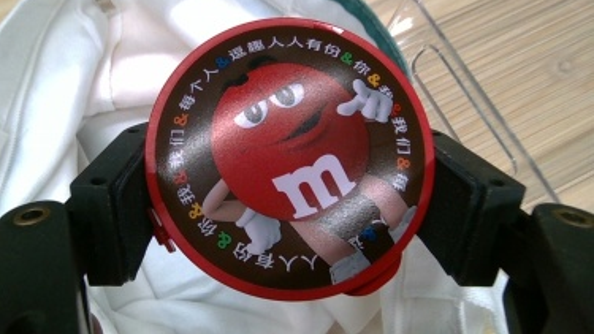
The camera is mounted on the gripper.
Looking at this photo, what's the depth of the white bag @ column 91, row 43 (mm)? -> approximately 214 millimetres
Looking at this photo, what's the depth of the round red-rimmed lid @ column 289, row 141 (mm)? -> approximately 84 millimetres
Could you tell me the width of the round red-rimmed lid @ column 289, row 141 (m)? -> approximately 0.070 metres
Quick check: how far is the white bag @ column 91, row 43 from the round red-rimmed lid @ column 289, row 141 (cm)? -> approximately 18.3 centimetres
